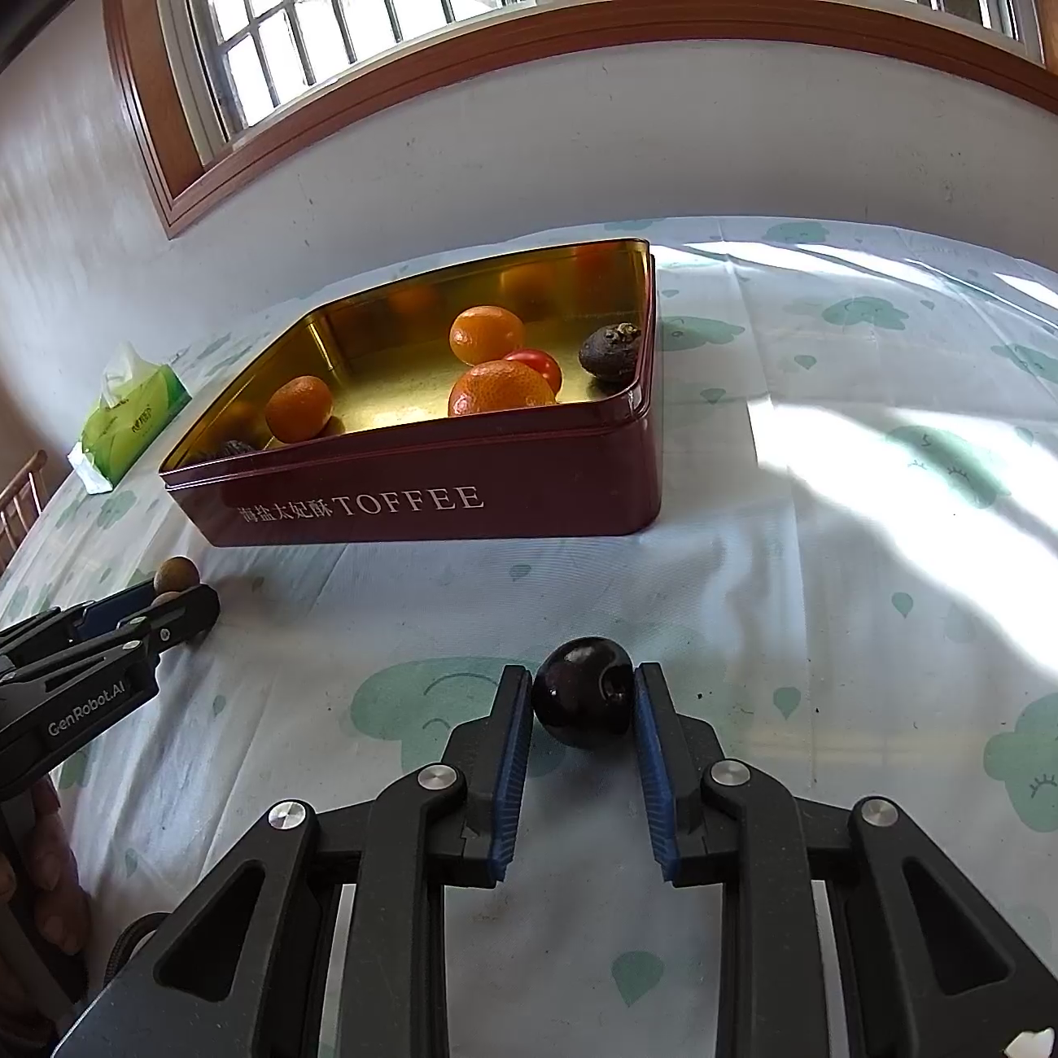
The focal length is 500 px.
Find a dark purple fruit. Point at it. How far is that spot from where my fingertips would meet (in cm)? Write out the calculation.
Where the fingertips would meet: at (583, 689), depth ≈ 12.9 cm
Dark purple fruit: at (583, 690), depth ≈ 10.9 cm
Ahead = object depth - fingertip depth = 10.9 - 12.9 = -2.0 cm
Right of the fingertips ≈ 0.0 cm
Down from the fingertips ≈ -0.5 cm
Total distance = √(ahead² + right² + down²) = √((-2.0)² + 0.0² + (-0.5)²) = 2.1 cm
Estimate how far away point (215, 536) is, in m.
0.204
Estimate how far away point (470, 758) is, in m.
0.085
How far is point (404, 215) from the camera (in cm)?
55.2
